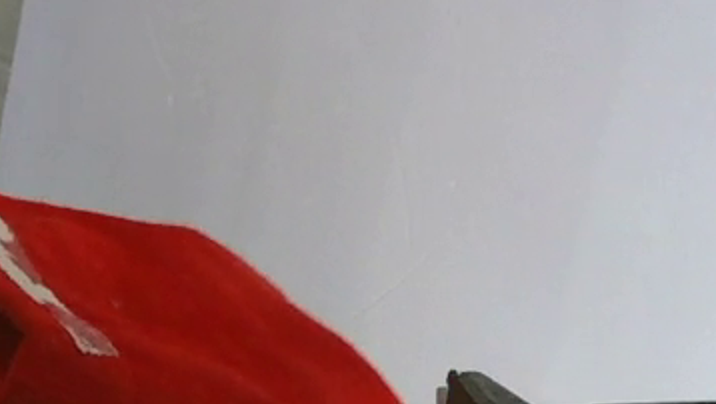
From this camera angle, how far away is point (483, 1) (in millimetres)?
760

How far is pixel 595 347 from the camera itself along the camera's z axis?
76.4cm

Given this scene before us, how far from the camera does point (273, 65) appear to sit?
2.455 feet

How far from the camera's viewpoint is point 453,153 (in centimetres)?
75.9

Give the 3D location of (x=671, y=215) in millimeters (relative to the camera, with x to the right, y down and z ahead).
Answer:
(265, 13, 767)

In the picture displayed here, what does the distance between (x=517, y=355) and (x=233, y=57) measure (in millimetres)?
356

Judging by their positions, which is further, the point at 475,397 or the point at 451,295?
the point at 451,295

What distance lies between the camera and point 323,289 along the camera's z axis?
75.2cm

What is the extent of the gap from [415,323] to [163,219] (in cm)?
23.8

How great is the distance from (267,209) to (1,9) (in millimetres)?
267

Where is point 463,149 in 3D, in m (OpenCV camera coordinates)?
(0.088, -0.044, 0.759)

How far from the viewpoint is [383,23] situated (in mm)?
754

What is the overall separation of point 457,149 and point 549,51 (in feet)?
0.367

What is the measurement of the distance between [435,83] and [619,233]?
0.203 meters

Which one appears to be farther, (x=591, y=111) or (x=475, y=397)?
(x=591, y=111)

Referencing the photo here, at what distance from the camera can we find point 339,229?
0.753 m

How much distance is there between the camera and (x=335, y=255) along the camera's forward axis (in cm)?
75.3

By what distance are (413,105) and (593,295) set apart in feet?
0.741

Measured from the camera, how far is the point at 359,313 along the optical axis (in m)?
0.754

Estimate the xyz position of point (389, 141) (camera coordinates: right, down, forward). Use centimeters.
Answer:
(2.5, -5.1, 75.5)
